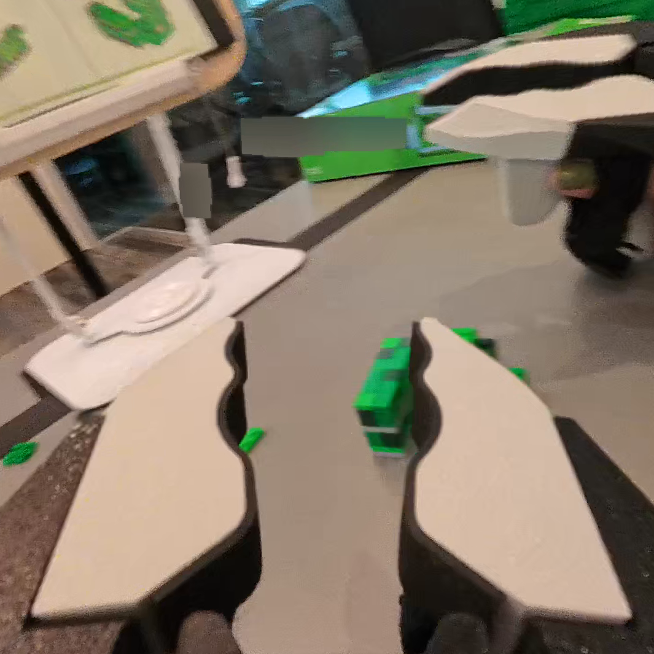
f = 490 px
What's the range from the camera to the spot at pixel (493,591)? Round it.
6 centimetres
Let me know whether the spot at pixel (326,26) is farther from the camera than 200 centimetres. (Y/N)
Y
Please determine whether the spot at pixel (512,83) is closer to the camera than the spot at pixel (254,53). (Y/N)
Y
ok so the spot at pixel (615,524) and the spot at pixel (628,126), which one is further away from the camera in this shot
The spot at pixel (628,126)
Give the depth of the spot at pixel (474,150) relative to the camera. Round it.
21 centimetres
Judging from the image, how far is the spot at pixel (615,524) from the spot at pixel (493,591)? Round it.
2 centimetres
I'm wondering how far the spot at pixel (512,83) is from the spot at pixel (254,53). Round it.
402 centimetres
